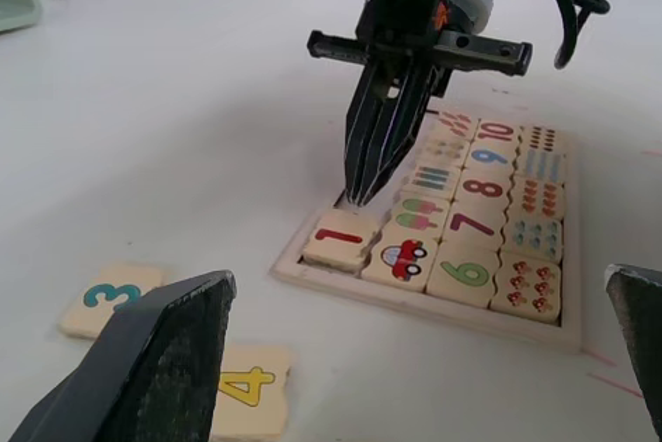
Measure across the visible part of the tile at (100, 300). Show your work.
True size ≈ 4.0 cm
Endpoints: (63, 331), (145, 265)
Size in pixels = sqrt((145 - 63)^2 + (331 - 265)^2) = 105 px
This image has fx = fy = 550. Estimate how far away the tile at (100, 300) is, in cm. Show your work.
Depth = focal length * true size / size in pixels = 550 * 4.0 / 105 = 21.0 cm
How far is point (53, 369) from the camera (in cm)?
19.0
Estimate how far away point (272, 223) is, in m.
0.269
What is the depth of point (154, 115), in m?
0.352
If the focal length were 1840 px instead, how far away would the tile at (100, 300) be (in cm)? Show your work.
Depth = focal length * true size / size in pixels = 1840 * 4.0 / 105 = 70.1 cm
